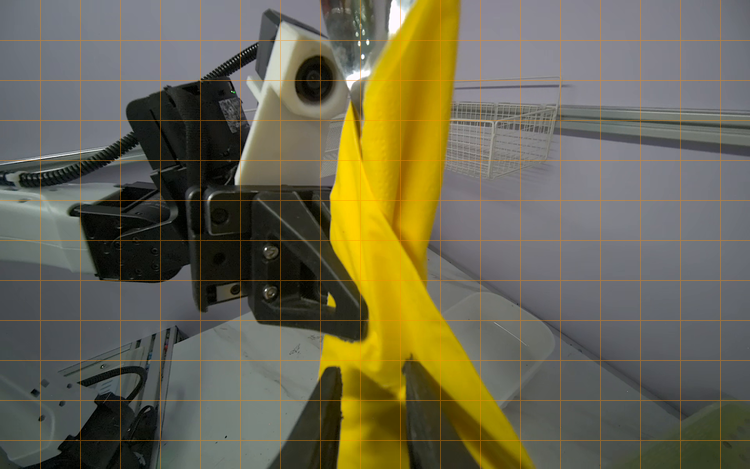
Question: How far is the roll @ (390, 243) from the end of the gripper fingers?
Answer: around 4.6 cm

